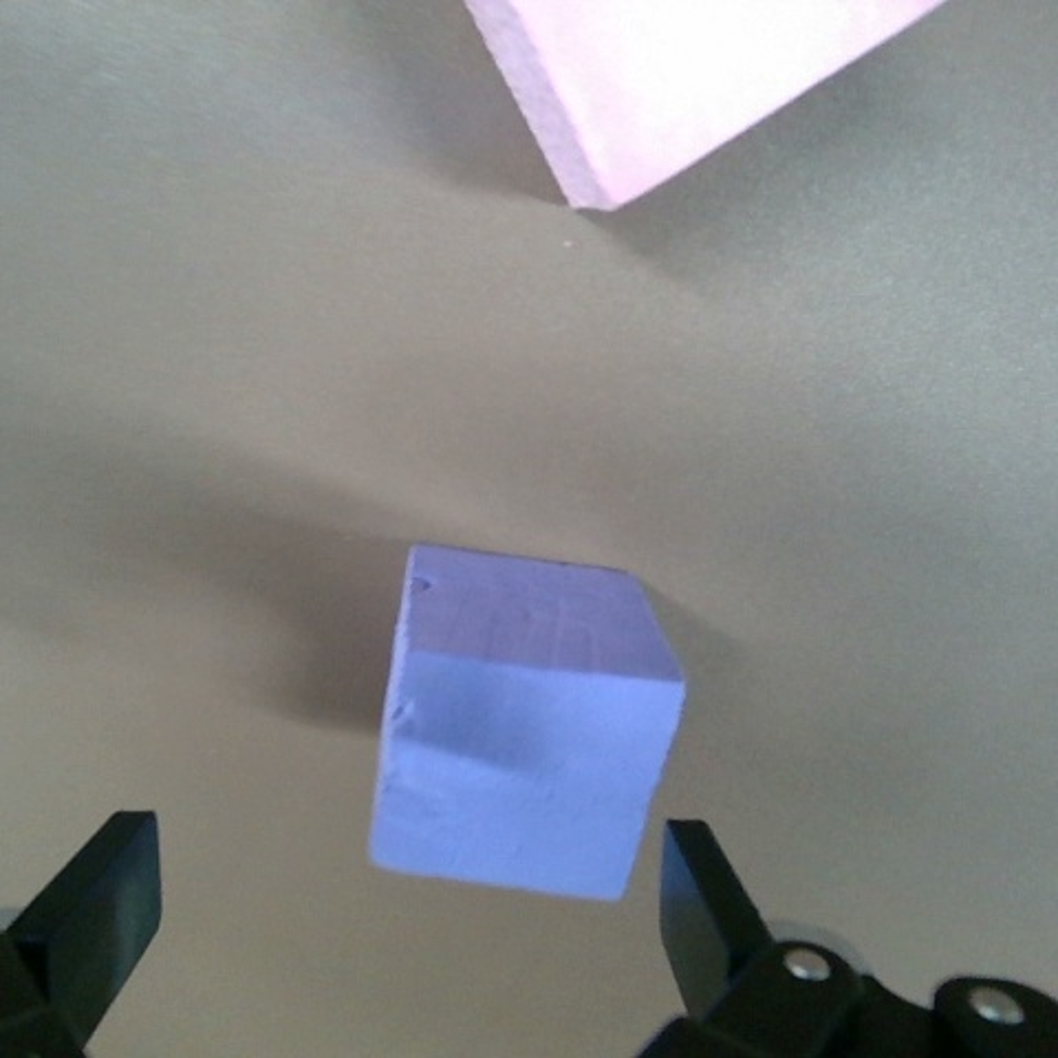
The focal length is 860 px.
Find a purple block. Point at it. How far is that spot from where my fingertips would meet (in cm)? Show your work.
Where the fingertips would meet: pixel (411, 861), depth ≈ 16.4 cm
Purple block: pixel (534, 695), depth ≈ 17.1 cm
Forward = object depth - fingertip depth = 17.1 - 16.4 = 0.7 cm
Right of the fingertips ≈ 2.4 cm
Down from the fingertips ≈ -3.1 cm
Total distance = sqrt(forward^2 + right^2 + down^2) = sqrt(0.7^2 + 2.4^2 + (-3.1)^2) = 4.0 cm
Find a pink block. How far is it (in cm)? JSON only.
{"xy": [627, 87], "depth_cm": 13.2}
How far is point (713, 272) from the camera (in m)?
0.196
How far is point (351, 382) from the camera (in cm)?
20.5
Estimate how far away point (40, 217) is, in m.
0.191
